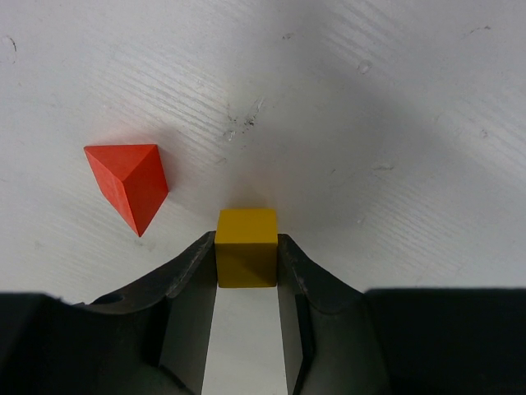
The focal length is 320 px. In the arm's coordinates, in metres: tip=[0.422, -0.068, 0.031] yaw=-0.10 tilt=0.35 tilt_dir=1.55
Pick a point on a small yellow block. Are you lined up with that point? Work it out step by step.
Small yellow block: pixel (247, 230)
Going straight down, the gripper lands at: (247, 239)
Offset right in the image ~ 0.001 m
Offset up in the image ~ 0.011 m
Image right, in the arm's axes = (cos(yaw), sin(yaw)) = (cos(-0.10), sin(-0.10)) = (0.995, -0.100)
Image up, in the arm's axes = (-sin(yaw), cos(yaw)) = (0.100, 0.995)
Move = offset right * image right + offset up * image up = 0.001 * (0.995, -0.100) + 0.011 * (0.100, 0.995) = (0.002, 0.011) m
Goal = tip + move = (0.422, -0.068) + (0.002, 0.011) = (0.424, -0.057) m
Length of the move = sqrt(0.002**2 + 0.011**2) = 0.011 m
Lined up (within 0.02 m)? 0.011 < 0.02, so yes
